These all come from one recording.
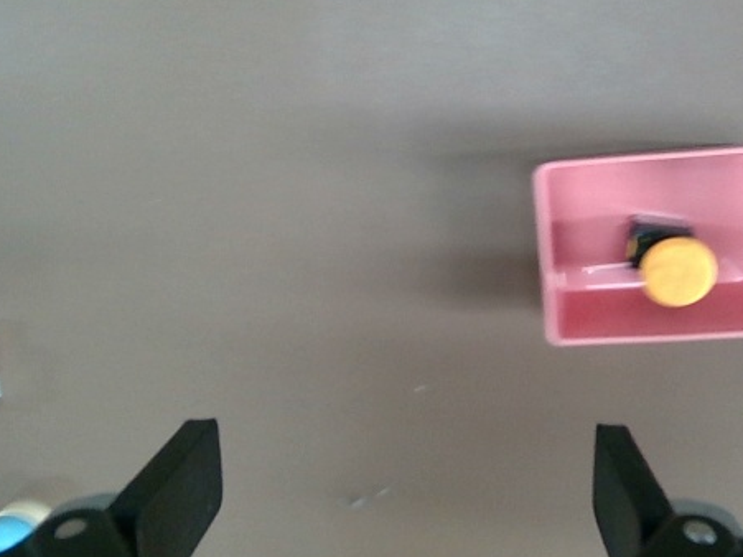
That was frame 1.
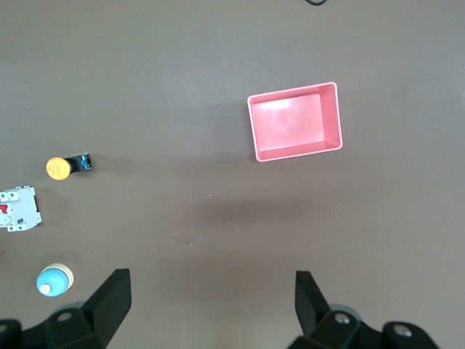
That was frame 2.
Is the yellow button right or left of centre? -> left
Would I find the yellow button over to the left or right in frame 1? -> right
